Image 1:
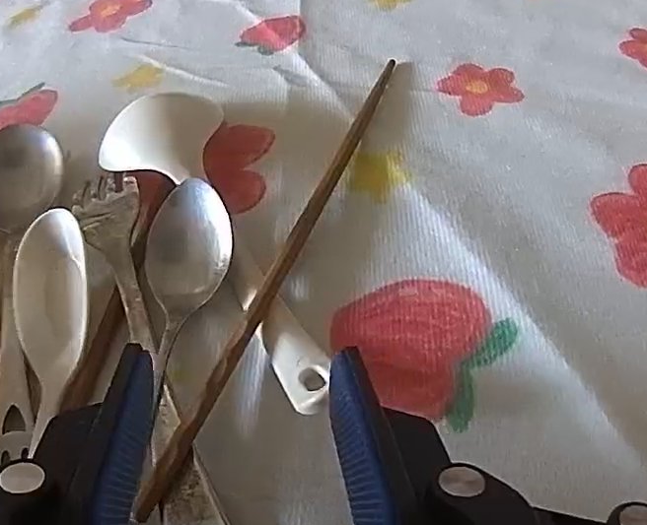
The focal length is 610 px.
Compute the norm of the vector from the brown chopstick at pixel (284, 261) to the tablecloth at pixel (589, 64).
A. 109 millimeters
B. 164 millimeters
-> B
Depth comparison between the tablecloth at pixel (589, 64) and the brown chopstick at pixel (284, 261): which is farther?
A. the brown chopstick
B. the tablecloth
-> B
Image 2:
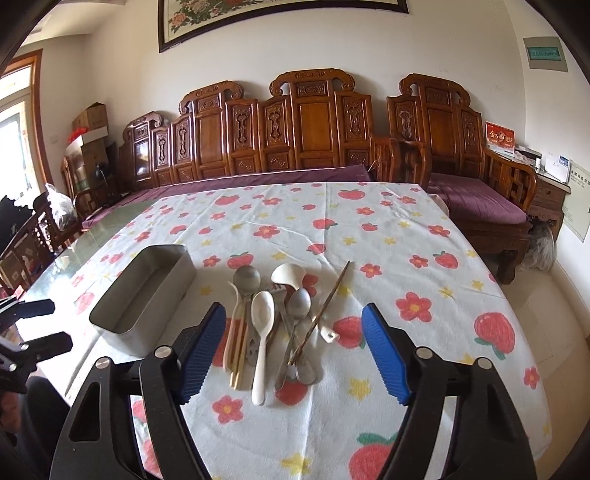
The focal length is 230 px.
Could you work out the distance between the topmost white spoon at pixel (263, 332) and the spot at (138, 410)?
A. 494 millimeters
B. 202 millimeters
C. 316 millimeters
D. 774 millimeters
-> B
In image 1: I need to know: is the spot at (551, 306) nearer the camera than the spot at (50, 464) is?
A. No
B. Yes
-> A
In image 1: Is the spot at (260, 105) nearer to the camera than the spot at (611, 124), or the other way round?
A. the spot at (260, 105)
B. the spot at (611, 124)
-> B
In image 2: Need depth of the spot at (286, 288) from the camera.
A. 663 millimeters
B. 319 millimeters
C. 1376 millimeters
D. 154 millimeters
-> B
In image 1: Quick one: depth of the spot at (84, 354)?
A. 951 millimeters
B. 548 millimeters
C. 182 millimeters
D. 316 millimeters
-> C
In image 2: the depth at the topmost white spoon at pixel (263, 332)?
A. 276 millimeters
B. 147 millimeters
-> A
